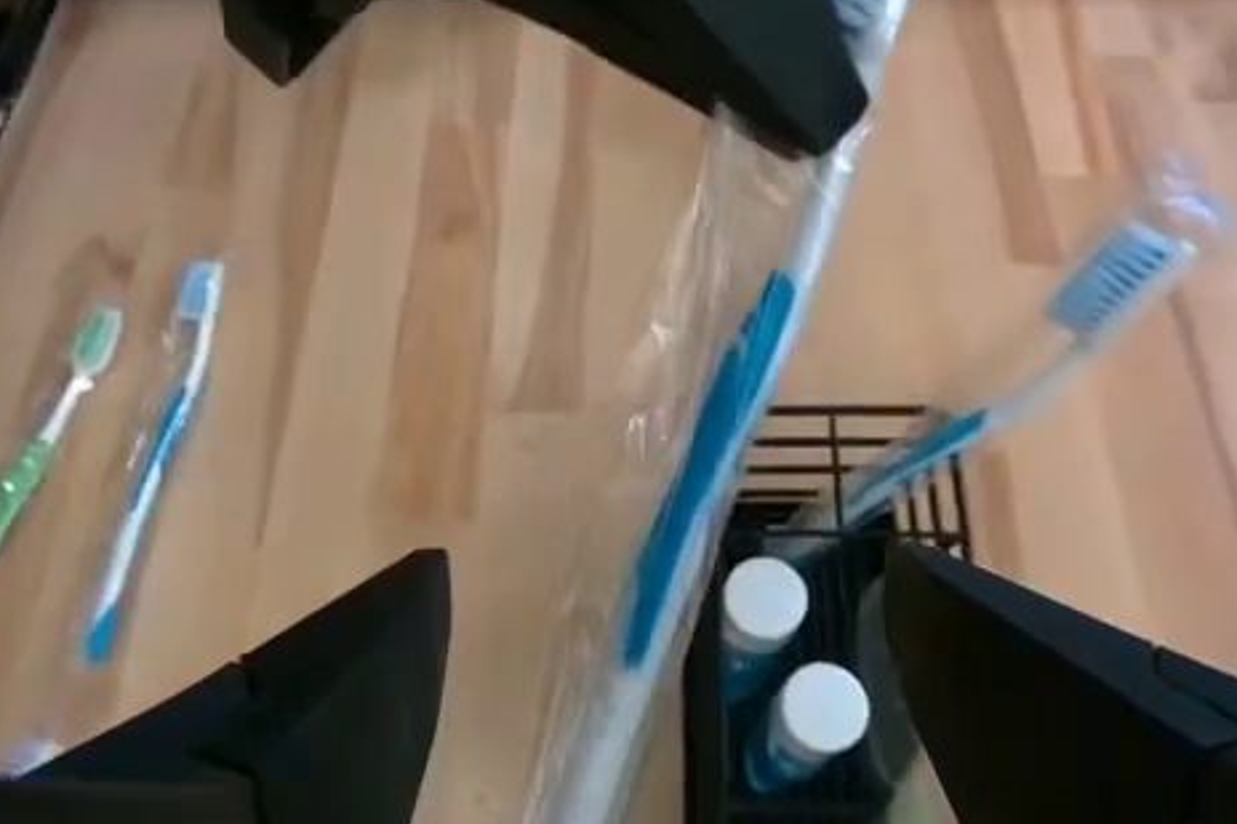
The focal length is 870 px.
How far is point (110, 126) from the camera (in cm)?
45.6
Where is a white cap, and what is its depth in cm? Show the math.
Location: (825, 702)
Opposite edges: (793, 740), (855, 677)
Apparent size = sqrt((855 - 793)**2 + (740 - 677)**2) = 88 px
Actual size ~ 2.3 cm
Distance = focal length * actual size / apparent size = 870 * 2.3 / 88 = 22.7 cm
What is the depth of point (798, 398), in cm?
37.8
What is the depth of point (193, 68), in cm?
47.1
